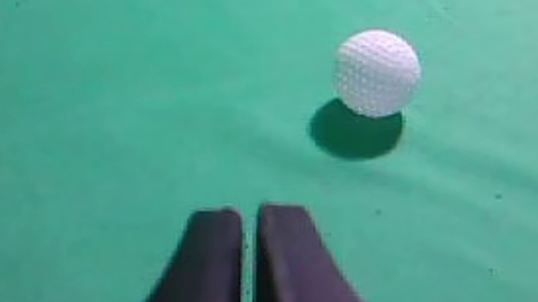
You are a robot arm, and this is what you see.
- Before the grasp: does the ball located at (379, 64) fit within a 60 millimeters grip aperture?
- Yes.
